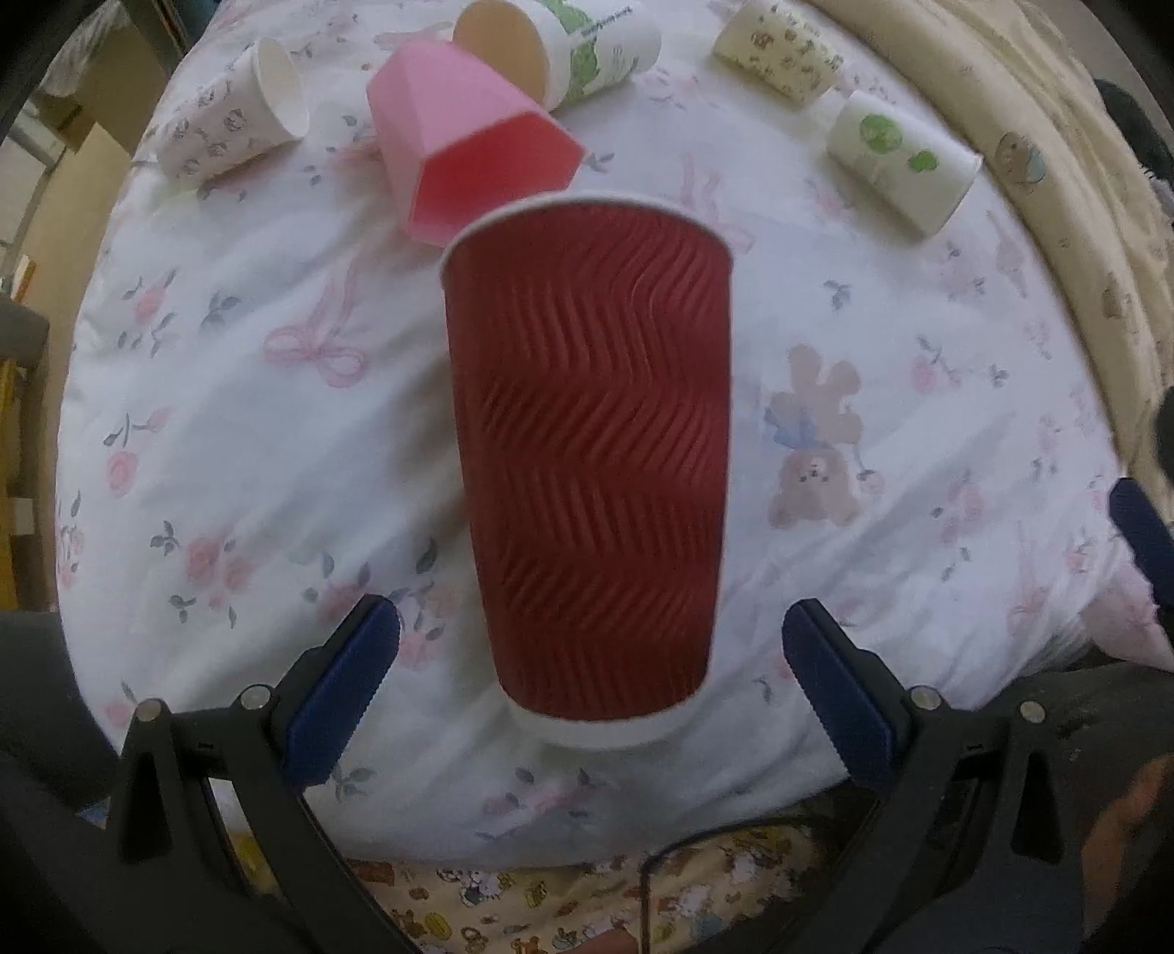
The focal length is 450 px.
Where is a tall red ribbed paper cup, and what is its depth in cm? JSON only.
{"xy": [593, 470], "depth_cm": 9.6}
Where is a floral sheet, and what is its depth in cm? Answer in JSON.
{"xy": [917, 440], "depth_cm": 17.7}
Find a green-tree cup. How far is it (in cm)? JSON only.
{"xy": [902, 162], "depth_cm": 15.4}
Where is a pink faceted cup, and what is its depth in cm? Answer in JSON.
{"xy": [469, 139], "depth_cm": 10.5}
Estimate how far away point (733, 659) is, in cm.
15.0
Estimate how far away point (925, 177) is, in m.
0.150
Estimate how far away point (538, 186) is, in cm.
14.4
